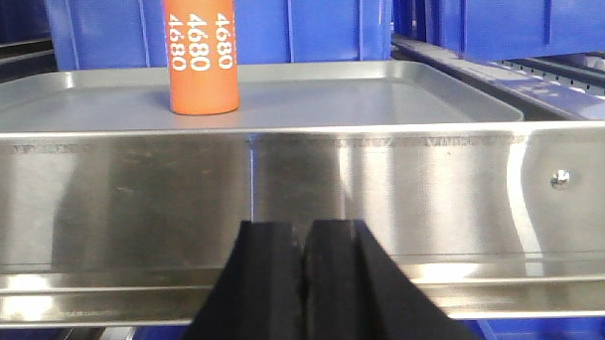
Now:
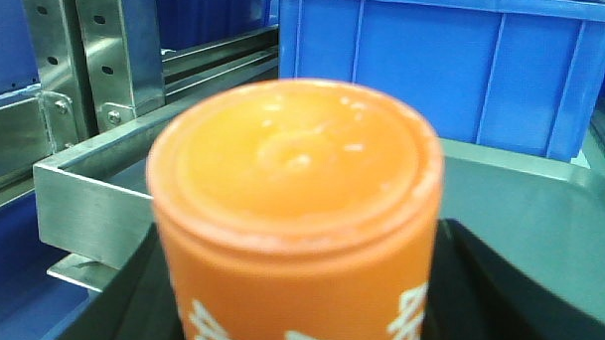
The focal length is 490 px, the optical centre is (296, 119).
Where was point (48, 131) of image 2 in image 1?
out of view
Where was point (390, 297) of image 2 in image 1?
moved
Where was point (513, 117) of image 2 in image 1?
[320, 27]
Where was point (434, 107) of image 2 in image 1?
[240, 34]
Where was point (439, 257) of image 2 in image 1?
on the gripper
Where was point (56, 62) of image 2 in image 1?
out of view
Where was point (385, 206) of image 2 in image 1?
moved
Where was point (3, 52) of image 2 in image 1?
out of view
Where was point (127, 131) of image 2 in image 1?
out of view
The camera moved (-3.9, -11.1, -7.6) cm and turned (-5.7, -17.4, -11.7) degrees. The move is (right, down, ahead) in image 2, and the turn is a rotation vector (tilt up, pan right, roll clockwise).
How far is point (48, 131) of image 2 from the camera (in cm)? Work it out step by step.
In image 1: out of view, so can't triangulate
Depth by eye ≈ 54.5 cm
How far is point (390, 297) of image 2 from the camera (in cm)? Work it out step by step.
In image 1: it moved, so can't triangulate
Depth by eye ≈ 7.1 cm
